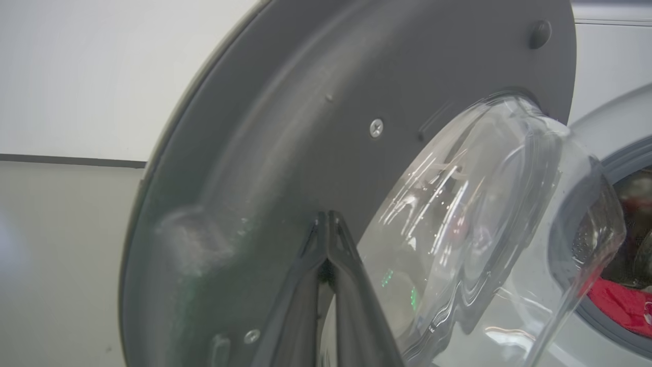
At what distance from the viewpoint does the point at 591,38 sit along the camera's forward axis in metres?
0.29

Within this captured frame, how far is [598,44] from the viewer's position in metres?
0.29
